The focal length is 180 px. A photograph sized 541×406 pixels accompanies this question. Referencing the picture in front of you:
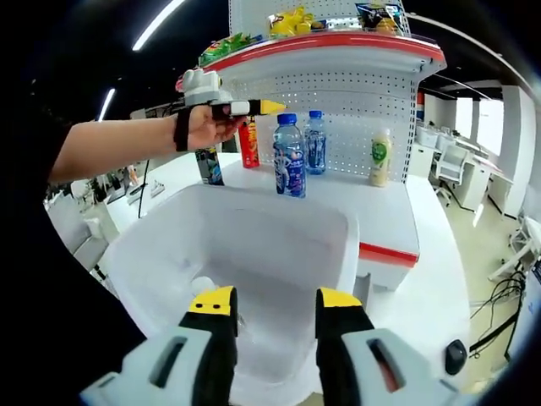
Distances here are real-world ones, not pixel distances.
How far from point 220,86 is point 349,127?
1.417 feet

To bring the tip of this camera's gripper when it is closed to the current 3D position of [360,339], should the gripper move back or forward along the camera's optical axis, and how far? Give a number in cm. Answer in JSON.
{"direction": "back", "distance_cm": 7.8}

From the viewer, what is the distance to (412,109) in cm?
37.7

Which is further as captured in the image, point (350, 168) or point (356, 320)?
point (350, 168)

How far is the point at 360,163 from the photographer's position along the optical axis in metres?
0.565

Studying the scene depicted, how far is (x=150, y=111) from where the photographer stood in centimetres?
485.4

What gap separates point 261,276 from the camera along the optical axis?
43.0 cm

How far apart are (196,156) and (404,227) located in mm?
567

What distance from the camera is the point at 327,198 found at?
442mm

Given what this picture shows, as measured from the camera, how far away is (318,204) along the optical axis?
0.302 meters

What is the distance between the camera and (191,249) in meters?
0.439

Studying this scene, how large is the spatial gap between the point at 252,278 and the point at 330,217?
0.880 feet

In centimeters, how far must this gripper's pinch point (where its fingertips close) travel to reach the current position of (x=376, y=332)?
8.3

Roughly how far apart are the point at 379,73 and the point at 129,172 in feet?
5.832

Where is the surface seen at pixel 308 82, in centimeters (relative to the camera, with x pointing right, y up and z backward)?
(10.2, 41.5, -50.5)

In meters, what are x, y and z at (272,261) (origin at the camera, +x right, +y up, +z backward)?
(-0.013, -0.135, -0.396)

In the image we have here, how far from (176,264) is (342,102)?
0.693 meters

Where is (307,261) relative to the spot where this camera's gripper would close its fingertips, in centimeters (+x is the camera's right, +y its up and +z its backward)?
(4.8, -6.4, -21.9)

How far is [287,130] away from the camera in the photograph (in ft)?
1.125

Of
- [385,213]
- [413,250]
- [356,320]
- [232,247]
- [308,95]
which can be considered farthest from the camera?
[308,95]

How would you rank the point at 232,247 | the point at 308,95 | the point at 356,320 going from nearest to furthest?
the point at 356,320, the point at 232,247, the point at 308,95

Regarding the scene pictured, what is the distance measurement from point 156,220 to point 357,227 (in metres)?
0.411

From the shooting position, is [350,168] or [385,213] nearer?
[385,213]

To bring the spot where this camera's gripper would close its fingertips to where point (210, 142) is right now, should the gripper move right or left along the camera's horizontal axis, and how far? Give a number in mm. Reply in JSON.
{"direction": "left", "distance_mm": 143}

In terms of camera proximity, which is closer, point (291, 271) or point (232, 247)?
point (291, 271)

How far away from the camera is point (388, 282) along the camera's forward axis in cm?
33.2

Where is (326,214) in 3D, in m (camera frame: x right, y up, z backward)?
(0.081, -0.019, -0.292)
